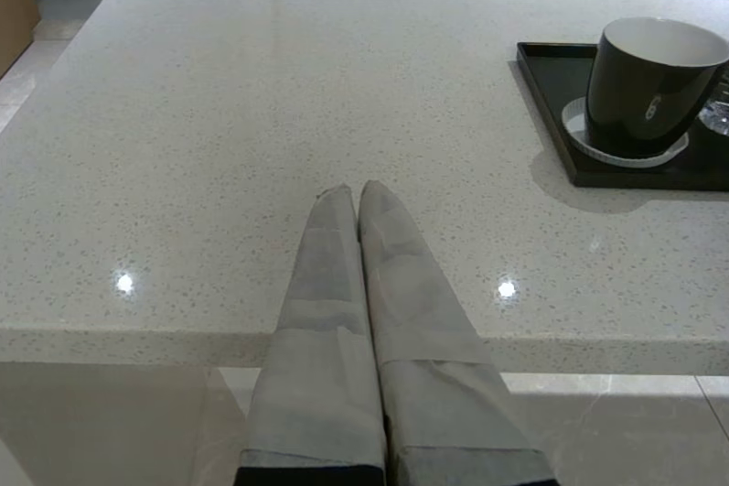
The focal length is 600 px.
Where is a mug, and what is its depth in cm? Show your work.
Location: (647, 84)
Edge pixels: (632, 157), (673, 20)
Apparent size = sqrt((673 - 632)**2 + (157 - 20)**2) = 143 px
True size ~ 11.4 cm
Distance from the camera = focal length * true size / apparent size = 600 * 11.4 / 143 = 47.8 cm
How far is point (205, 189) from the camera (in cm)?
48.0
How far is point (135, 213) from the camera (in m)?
0.46
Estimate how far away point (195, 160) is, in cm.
51.2
